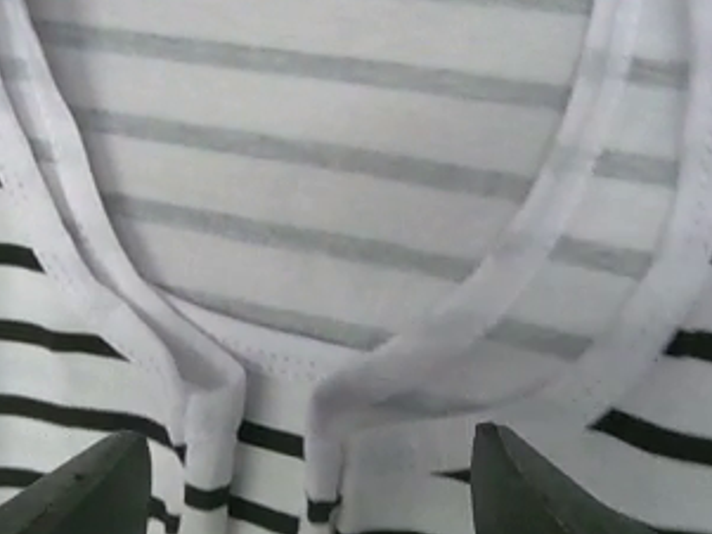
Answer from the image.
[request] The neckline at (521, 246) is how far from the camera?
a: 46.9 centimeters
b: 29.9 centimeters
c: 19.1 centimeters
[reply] c
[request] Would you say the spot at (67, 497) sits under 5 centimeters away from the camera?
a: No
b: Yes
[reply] a
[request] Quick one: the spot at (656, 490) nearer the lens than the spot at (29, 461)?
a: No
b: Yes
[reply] b
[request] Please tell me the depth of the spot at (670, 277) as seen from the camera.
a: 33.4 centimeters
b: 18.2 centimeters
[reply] b
